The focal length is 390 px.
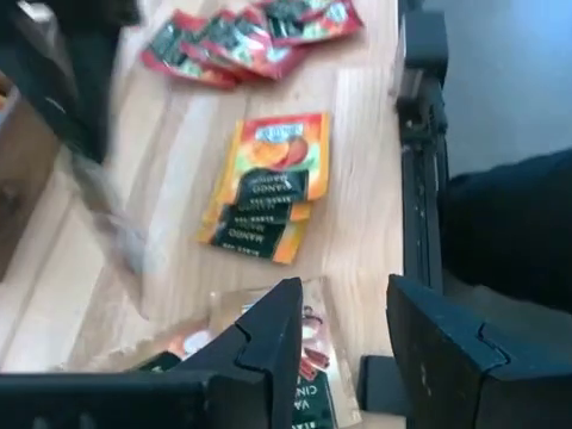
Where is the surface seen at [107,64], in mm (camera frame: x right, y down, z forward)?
(-72, -61, 161)

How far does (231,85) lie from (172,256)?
14.6cm

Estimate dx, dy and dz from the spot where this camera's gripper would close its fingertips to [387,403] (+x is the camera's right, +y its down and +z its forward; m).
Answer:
(0.030, 0.064, 0.060)

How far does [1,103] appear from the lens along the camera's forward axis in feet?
1.042

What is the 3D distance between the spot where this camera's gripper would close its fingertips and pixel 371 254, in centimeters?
11.1

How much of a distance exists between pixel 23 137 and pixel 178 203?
0.412 ft

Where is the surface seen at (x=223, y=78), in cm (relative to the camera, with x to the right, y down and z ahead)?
(-4.9, -10.7, 30.8)

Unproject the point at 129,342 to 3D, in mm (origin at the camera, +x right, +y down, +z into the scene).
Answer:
(-87, 71, 217)

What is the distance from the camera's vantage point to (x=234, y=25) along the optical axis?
0.323m

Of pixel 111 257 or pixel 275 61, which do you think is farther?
pixel 275 61

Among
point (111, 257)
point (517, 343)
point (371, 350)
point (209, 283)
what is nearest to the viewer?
point (517, 343)

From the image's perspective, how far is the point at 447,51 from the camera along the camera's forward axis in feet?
0.698

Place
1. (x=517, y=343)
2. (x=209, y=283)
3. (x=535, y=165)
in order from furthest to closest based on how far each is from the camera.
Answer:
(x=535, y=165) → (x=209, y=283) → (x=517, y=343)

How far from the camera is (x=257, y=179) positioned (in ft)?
0.767

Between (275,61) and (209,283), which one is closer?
(209,283)

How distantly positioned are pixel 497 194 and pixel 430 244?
16.24 inches

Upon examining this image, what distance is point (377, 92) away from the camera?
27.6cm

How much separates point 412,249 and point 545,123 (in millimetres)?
1227

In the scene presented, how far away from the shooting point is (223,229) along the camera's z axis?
9.17 inches

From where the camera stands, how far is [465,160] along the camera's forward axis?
113.3 cm

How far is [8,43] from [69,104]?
26mm

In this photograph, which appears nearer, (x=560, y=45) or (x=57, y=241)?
(x=57, y=241)

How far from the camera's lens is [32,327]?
235mm

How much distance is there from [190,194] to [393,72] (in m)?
0.167

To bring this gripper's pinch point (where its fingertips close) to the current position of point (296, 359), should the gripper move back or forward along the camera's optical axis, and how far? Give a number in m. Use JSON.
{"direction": "back", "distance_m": 0.021}

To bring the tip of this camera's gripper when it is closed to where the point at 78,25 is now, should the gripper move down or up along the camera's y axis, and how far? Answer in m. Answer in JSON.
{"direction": "up", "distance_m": 0.091}

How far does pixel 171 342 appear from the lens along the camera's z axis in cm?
21.1
